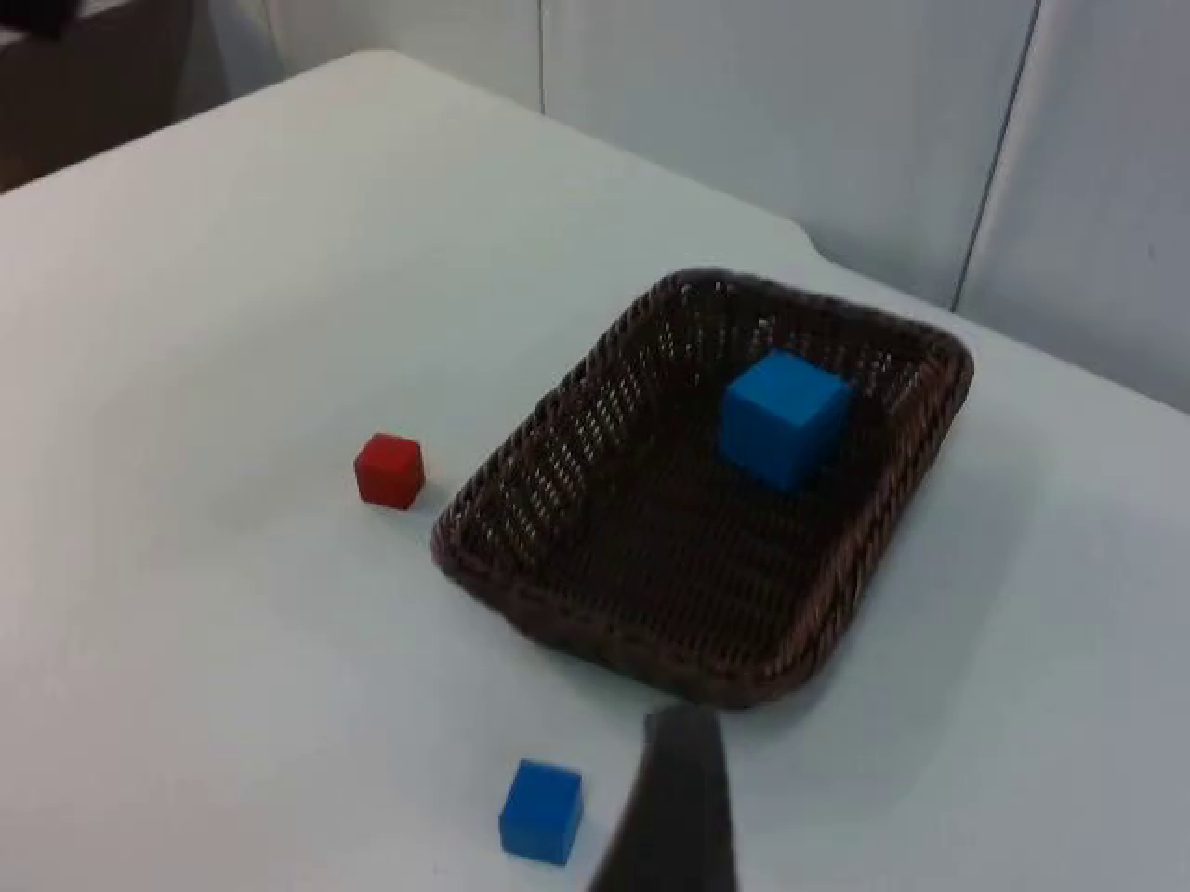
Prompt: Please report the distance between the lens and the basket at (634, 552). [centimetres] Return JSON.
Response: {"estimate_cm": 59.5}

Prompt: Which is further off, the small blue block at (543, 809) or the red block at (391, 472)? Return JSON.
Response: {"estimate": "red block"}

Prompt: For my lab report, what is the width of the red block at (391, 472), in centimetres? Return JSON.
Response: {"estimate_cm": 3.6}

